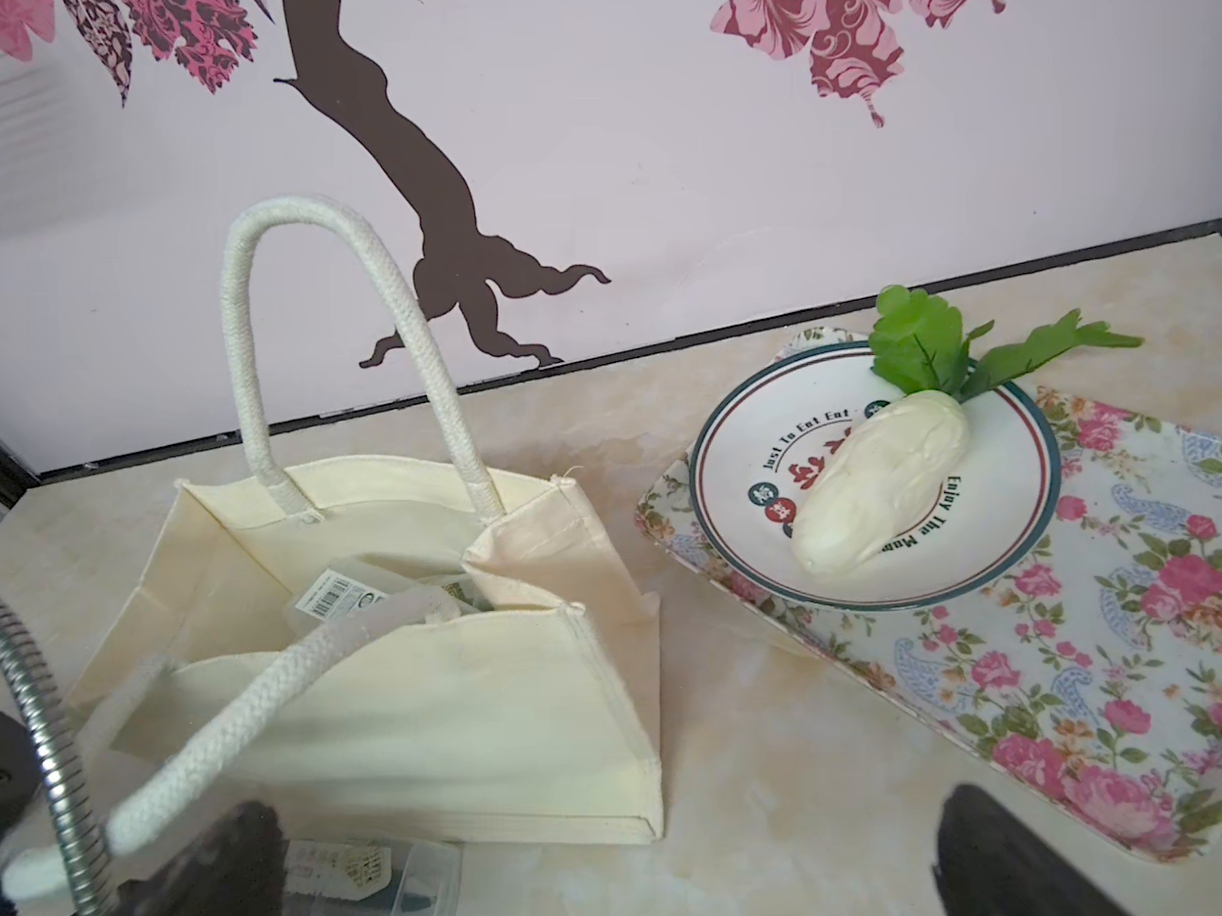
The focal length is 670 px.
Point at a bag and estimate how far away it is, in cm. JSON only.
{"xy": [484, 727], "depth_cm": 27.4}
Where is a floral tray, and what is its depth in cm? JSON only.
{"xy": [1104, 672], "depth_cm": 30.6}
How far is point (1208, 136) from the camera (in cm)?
48.0
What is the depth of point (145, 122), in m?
0.51
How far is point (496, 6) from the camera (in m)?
0.46
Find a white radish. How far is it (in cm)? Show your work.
Location: (877, 489)
Edges: (809, 571), (951, 397)
Apparent span = √((951 − 809)² + (571 − 397)²) = 225 px
Actual span ≈ 12.5 cm
Distance = focal length × actual span / apparent span = 670 × 12.5 / 225 = 37.2 cm
